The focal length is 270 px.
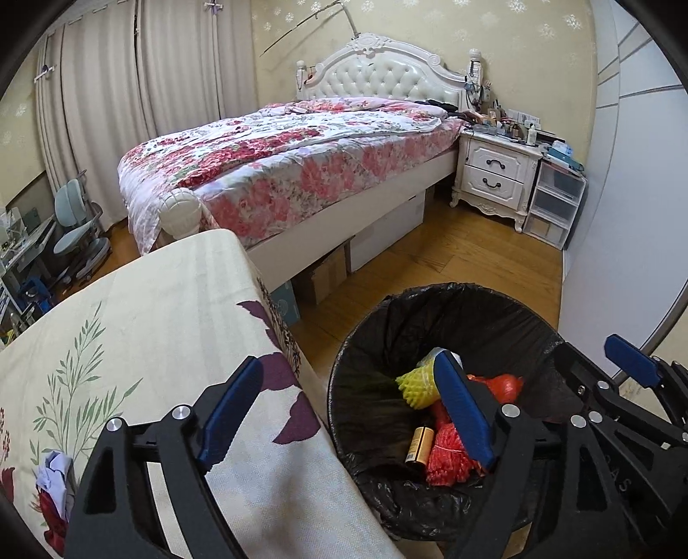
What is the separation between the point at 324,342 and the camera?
93.6 cm

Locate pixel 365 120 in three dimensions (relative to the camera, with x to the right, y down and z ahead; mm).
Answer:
(88, -747, 996)

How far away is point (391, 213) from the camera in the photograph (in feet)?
3.948

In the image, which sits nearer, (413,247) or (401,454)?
(401,454)

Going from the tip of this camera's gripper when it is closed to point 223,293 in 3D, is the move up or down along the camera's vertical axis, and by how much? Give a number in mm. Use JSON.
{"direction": "up", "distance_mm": 31}

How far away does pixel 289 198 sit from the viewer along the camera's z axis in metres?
0.665

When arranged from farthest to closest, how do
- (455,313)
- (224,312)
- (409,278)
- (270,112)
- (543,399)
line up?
(270,112)
(409,278)
(455,313)
(543,399)
(224,312)

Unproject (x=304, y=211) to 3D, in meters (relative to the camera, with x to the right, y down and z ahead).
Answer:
(-0.120, -0.224, 0.735)

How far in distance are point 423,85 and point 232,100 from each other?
2089 mm

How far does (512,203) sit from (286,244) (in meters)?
1.436

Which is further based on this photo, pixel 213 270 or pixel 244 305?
pixel 213 270

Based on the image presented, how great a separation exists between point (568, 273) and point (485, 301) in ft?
4.160

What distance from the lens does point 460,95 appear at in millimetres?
1422

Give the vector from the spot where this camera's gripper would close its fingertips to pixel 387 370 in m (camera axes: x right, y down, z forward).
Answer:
(0.051, 0.063, 0.176)

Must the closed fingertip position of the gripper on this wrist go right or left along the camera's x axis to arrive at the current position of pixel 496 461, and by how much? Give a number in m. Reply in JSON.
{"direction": "right", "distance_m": 0.042}

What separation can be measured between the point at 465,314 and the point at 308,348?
0.701 metres

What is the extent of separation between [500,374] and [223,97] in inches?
129.67

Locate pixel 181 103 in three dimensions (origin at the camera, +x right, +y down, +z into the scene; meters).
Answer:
(-1.690, -1.909, 1.799)

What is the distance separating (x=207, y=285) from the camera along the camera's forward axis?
21.7cm

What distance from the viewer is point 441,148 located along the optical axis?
123.7cm

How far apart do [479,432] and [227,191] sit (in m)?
0.606

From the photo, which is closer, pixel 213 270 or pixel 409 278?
pixel 213 270

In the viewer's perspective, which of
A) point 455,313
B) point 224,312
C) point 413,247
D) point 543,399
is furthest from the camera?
point 413,247

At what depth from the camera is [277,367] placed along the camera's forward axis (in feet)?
0.529

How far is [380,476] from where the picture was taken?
6.67 inches

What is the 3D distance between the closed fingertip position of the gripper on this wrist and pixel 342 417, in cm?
9.9

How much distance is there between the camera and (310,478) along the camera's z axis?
0.359 feet
